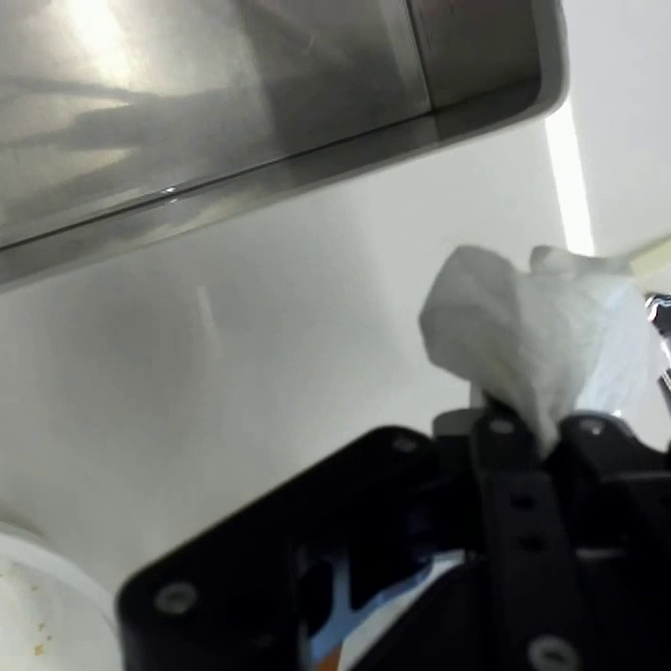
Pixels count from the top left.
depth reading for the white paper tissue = 14.0 cm
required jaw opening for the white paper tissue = 5.2 cm
